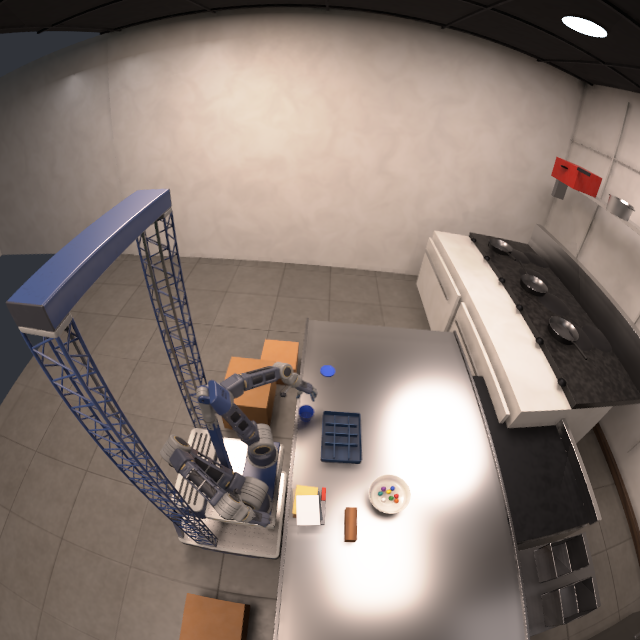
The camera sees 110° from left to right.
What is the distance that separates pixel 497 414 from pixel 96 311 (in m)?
4.124

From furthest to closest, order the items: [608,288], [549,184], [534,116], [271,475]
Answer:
[549,184]
[534,116]
[608,288]
[271,475]

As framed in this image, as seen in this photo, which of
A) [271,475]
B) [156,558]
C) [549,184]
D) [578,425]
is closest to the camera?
[271,475]

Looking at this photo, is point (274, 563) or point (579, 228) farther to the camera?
point (579, 228)

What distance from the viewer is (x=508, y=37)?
1.995 metres

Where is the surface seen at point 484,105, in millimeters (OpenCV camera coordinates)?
(1841, -2400, 2854)

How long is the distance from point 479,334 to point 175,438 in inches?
87.67

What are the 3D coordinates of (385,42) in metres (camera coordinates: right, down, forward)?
(0.675, -2.861, 2.536)

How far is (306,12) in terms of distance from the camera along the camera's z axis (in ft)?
7.722

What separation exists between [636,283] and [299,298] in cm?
364.8

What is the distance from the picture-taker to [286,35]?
8.302ft

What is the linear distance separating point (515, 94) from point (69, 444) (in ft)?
18.439

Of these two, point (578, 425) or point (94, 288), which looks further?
point (94, 288)

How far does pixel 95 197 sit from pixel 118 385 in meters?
2.929

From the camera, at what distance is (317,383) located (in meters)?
1.708

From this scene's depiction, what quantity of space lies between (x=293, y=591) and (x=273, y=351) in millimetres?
2028

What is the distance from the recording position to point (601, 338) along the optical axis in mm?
2194

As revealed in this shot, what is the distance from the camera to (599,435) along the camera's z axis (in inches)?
93.20

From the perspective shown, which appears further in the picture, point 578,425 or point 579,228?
point 579,228

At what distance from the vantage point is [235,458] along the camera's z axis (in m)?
1.539

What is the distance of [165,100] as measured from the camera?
2.952 metres

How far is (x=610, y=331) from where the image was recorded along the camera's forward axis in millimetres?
2164

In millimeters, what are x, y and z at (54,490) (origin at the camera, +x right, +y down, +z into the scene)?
(-2026, 1301, 1720)
